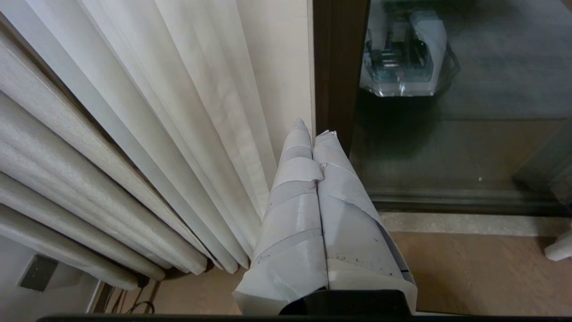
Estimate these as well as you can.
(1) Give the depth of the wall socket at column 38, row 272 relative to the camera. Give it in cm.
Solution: Roughly 84.5 centimetres.
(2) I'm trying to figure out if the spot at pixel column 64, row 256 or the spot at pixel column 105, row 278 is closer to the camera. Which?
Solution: The spot at pixel column 64, row 256.
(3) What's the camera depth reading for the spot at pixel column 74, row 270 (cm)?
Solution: Roughly 98.9 centimetres.
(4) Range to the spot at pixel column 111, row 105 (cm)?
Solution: Roughly 35.5 centimetres.
